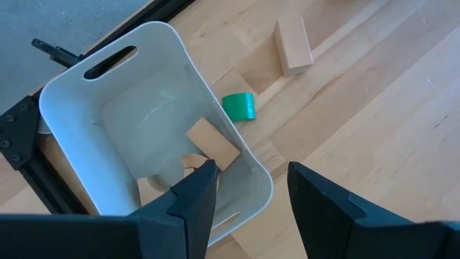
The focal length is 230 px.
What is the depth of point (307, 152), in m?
0.28
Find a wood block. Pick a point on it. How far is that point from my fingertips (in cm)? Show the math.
Where the fingertips would meet: pixel (253, 172), depth ≈ 11.0 cm
Wood block: pixel (296, 57), depth ≈ 26.2 cm
Forward = object depth − fingertip depth = 26.2 − 11.0 = 15.2 cm
Right of the fingertips ≈ 6.2 cm
Down from the fingertips ≈ -10.4 cm
Distance = √(forward² + right² + down²) = √(15.2² + 6.2² + (-10.4)²) = 19.4 cm
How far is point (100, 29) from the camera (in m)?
0.29
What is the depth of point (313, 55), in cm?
29.2
